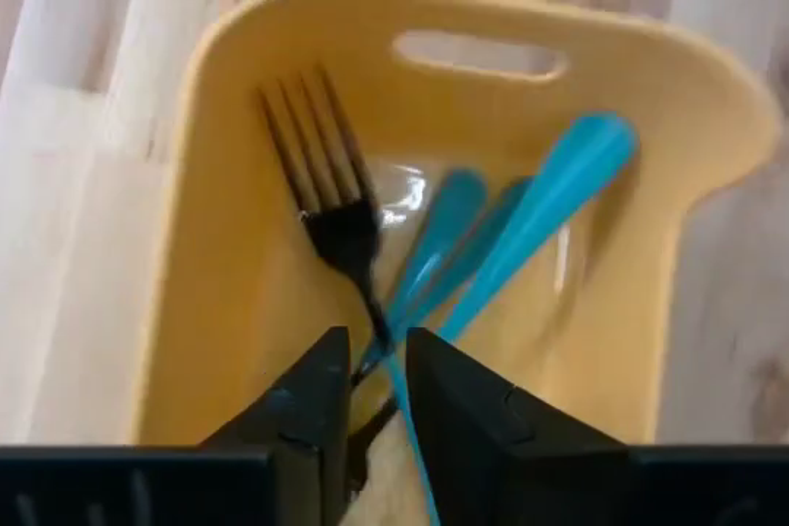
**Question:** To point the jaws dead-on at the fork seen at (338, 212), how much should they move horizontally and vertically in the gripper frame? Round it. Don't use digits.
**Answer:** Left one centimetre, up two centimetres.

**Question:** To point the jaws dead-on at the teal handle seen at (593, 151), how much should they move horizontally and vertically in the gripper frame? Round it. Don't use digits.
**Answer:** Right seven centimetres, up four centimetres.

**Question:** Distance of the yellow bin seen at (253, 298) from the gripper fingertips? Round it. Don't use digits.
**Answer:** Seven centimetres.

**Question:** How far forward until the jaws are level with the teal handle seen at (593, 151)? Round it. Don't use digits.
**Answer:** Five centimetres.

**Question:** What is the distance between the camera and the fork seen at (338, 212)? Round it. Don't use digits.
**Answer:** Sixteen centimetres.

